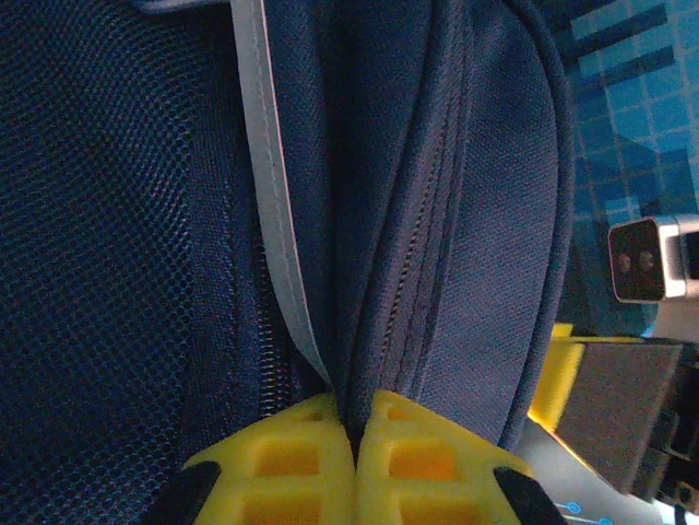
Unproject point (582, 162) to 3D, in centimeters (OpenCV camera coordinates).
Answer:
(28.9, -12.3, 52.2)

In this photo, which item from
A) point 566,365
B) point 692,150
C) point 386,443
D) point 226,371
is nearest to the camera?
point 386,443

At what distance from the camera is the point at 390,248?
0.252 feet

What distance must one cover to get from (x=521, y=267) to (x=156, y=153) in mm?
95

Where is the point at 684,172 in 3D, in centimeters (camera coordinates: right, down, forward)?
(37.3, -10.0, 46.8)

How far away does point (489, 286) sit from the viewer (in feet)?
0.34

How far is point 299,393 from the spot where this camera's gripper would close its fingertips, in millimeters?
14

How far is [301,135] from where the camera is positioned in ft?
0.28

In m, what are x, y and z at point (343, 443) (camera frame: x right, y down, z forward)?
(-0.001, 0.030, 0.069)

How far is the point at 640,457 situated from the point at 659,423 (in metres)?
0.01

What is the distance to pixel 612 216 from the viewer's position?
1.694ft

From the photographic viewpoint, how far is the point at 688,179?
46.7 centimetres

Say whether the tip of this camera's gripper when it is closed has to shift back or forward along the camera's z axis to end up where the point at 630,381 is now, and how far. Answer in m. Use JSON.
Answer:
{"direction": "forward", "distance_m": 0.063}

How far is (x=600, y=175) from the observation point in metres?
0.51

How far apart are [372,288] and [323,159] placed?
0.03 m

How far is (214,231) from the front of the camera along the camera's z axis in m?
0.10

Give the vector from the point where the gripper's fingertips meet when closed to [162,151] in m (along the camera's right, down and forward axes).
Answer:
(-0.048, -0.062, 0.013)

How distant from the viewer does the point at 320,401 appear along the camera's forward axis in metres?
0.09

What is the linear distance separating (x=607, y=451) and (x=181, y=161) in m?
0.17

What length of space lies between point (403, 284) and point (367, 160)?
2.5 centimetres

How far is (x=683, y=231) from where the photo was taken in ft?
0.63

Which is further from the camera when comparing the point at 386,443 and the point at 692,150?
the point at 692,150

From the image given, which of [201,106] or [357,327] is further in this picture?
[201,106]

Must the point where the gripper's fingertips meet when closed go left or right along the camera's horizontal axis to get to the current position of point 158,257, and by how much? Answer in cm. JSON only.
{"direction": "left", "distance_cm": 4.7}

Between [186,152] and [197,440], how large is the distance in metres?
0.07

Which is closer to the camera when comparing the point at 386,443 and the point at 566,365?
the point at 386,443

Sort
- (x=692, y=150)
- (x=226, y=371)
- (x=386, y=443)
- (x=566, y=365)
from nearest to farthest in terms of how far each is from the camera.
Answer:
(x=386, y=443) < (x=226, y=371) < (x=566, y=365) < (x=692, y=150)
